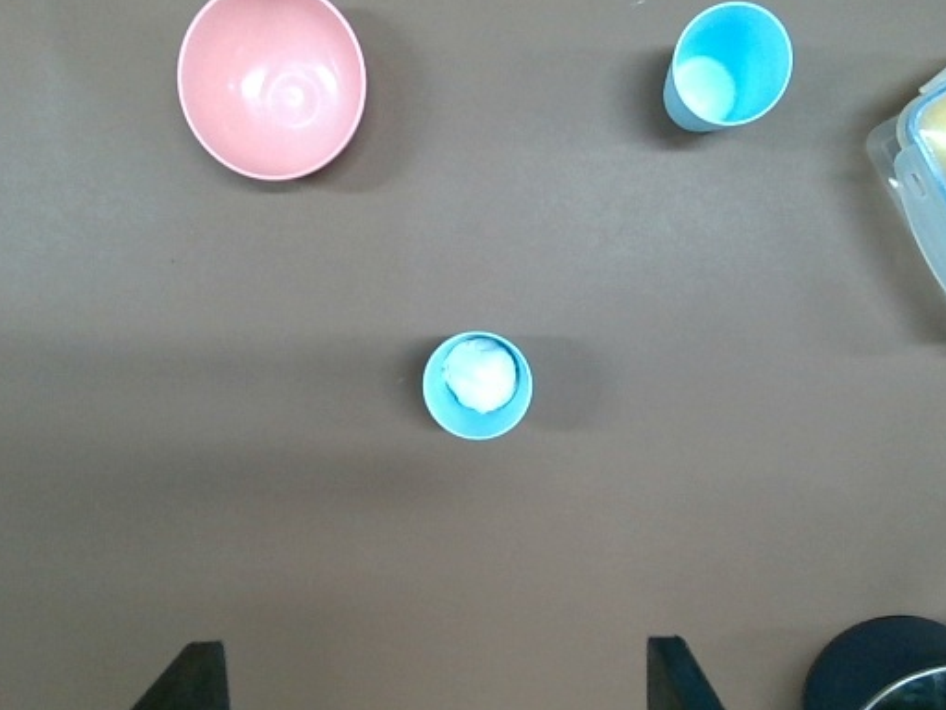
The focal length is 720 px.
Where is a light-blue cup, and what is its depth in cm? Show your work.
Location: (730, 69)
Endpoints: (727, 2), (727, 126)
Apparent size = 126 - 2 = 124 px
True size ≈ 8.8 cm
Distance from the camera = focal length · true size / apparent size = 720 · 8.8 / 124 = 51.1 cm
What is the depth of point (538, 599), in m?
0.610
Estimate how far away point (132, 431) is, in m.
0.600
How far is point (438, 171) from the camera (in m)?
0.553
